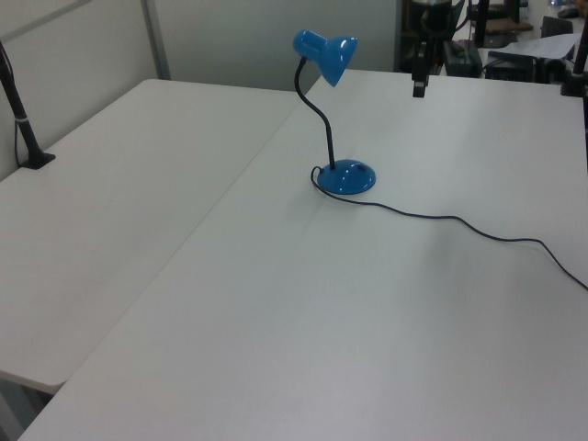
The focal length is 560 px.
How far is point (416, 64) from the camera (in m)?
0.995
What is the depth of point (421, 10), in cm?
96.0
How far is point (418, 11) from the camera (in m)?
0.964
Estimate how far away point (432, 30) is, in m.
0.977
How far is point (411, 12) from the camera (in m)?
0.979
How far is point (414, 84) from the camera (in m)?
1.057
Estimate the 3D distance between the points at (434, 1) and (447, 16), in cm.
5.2
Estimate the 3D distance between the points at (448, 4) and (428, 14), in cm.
4.4
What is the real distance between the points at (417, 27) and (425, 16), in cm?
2.4
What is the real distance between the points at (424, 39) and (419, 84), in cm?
9.2
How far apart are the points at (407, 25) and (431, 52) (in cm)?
6.6
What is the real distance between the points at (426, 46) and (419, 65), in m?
0.035
